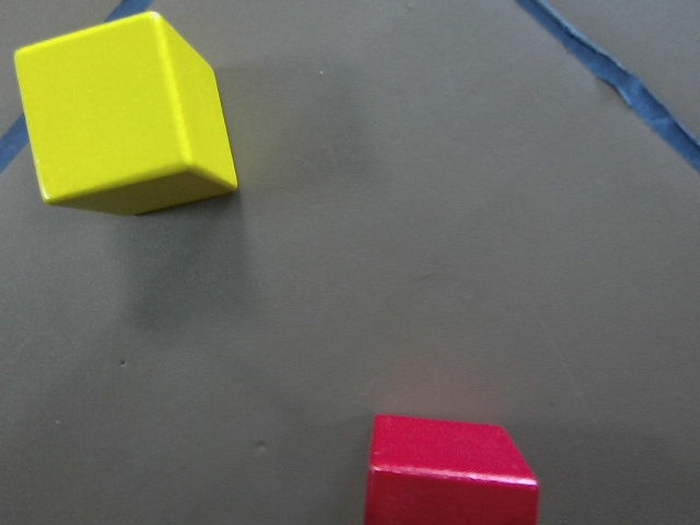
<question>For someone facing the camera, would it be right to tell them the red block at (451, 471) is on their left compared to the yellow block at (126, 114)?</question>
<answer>yes</answer>
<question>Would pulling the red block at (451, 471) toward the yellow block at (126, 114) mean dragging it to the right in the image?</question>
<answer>no</answer>
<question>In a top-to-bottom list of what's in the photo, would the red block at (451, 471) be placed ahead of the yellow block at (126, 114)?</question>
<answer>no</answer>
